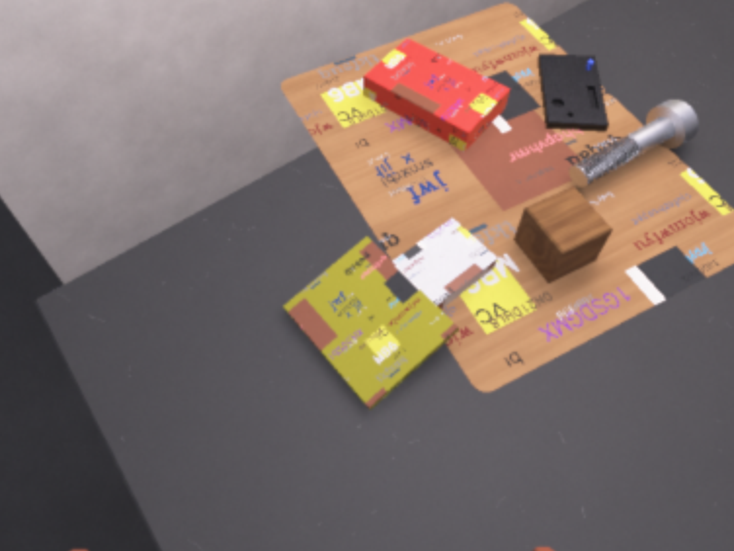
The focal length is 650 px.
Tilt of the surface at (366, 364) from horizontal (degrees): 12
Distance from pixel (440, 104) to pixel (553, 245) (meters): 0.17
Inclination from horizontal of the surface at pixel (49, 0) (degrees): 90
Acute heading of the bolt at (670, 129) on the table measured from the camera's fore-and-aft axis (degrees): 56
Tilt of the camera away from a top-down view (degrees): 31
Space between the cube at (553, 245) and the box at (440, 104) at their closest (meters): 0.09
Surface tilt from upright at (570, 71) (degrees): 90
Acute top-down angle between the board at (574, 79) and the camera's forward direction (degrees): 3
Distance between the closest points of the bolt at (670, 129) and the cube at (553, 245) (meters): 0.03
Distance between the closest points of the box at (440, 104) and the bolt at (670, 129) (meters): 0.08
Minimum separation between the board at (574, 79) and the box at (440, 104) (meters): 0.03
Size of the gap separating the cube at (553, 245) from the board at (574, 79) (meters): 0.10
